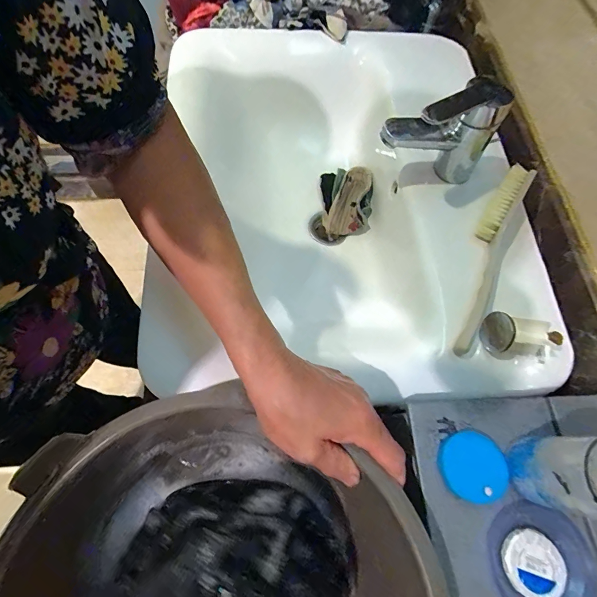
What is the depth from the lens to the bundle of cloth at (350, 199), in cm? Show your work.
Opposite edges: (343, 169), (343, 237)
Real size across the line of sight ≈ 10.6 cm
Apparent size = 237 - 169 = 68 px
Focal length ≈ 360 px
Depth = focal length × real size / apparent size = 360 × 10.6 / 68 = 56.1 cm
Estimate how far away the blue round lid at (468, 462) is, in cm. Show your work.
Opposite edges: (473, 430), (473, 504)
Real size across the line of sight ≈ 5.7 cm
Apparent size = 504 - 430 = 74 px
Depth = focal length × real size / apparent size = 360 × 5.7 / 74 = 27.7 cm
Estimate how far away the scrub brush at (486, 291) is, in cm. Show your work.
Opposite edges: (517, 164), (454, 355)
Real size across the line of sight ≈ 20.9 cm
Apparent size = √((517 - 454)² + (355 - 164)²) = 201 px
Depth = focal length × real size / apparent size = 360 × 20.9 / 201 = 37.4 cm
